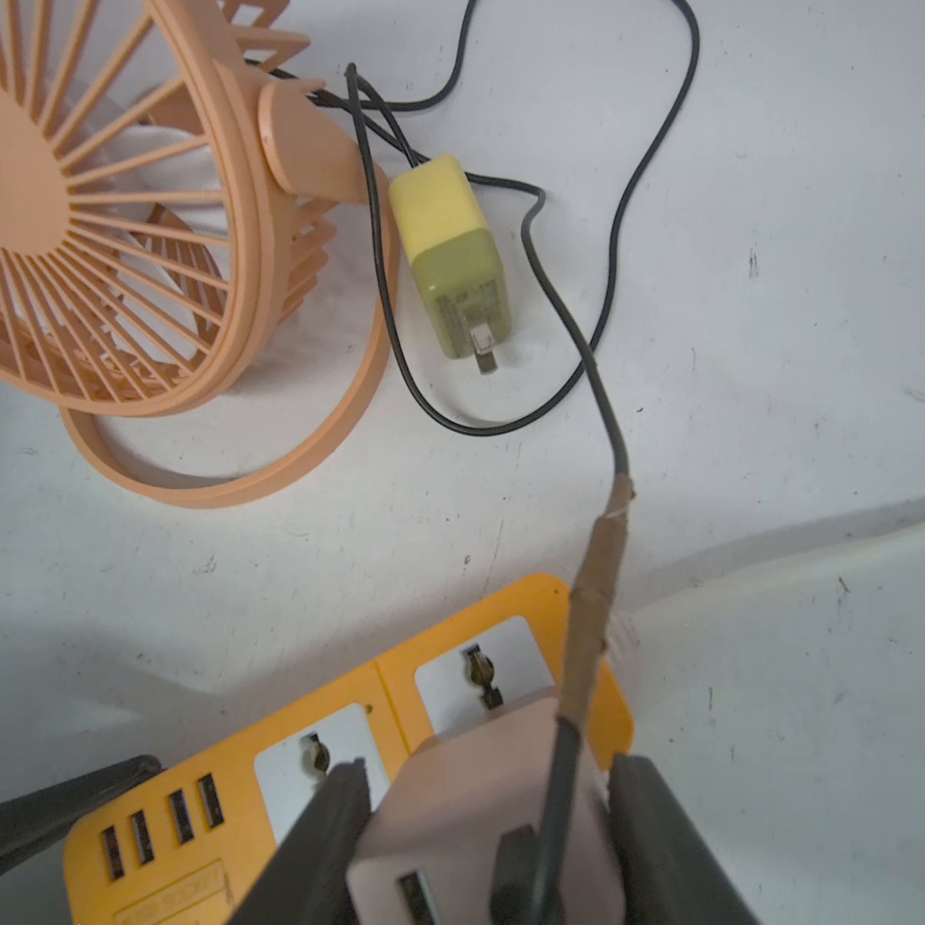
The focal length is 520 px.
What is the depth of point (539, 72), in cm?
21.8
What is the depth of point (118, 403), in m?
0.16
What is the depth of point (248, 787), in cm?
15.1
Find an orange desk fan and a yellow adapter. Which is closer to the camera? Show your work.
Orange desk fan: at (76, 184), depth: about 12.4 cm
Yellow adapter: at (452, 252), depth: about 15.4 cm
Comparison: 12.4 < 15.4
Closer to the camera: orange desk fan
